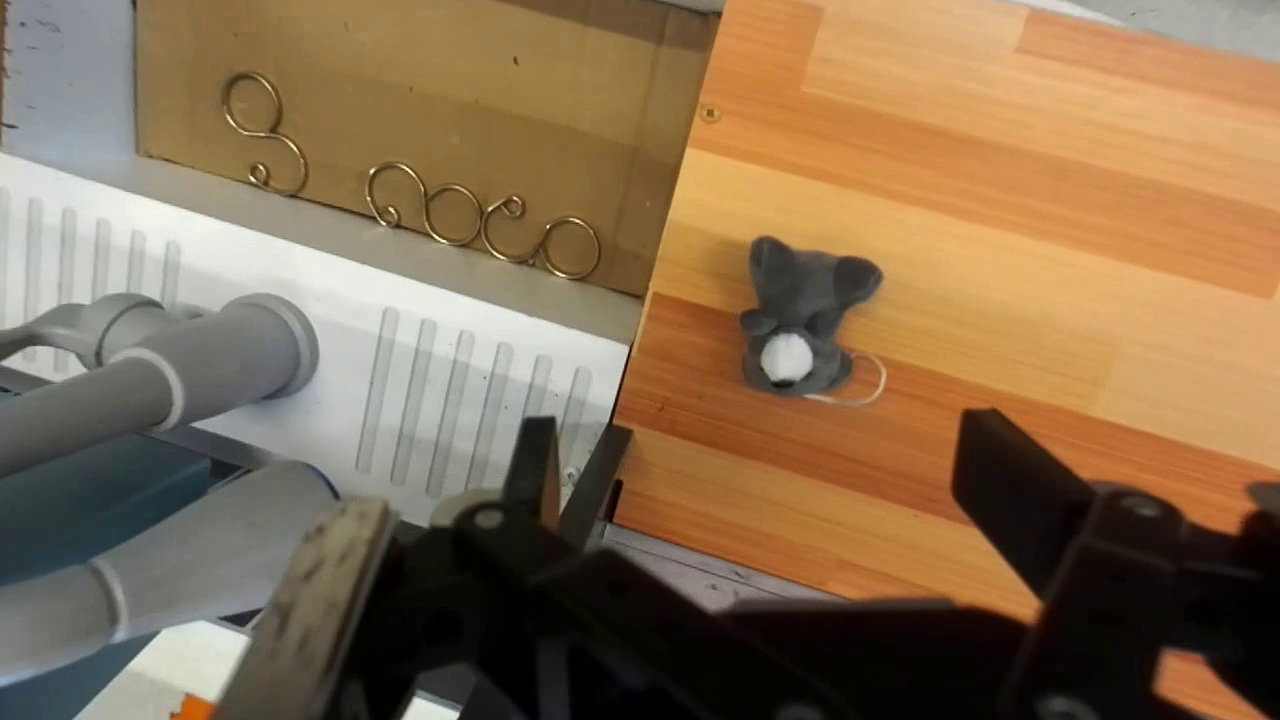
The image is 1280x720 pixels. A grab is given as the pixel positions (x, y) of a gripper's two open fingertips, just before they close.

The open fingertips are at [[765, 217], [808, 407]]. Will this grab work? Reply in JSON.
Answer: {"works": true}

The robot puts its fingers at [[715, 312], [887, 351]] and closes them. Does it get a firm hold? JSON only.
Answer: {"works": true}

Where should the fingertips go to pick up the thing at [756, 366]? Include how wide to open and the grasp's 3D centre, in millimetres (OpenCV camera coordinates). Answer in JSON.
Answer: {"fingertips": [[699, 294], [909, 359]], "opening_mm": 87, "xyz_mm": [64, -15, 293]}

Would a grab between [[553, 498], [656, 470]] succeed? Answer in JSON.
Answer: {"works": true}

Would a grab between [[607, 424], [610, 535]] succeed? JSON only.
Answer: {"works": true}

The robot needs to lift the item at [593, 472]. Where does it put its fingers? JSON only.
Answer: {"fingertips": [[565, 452], [637, 499]]}

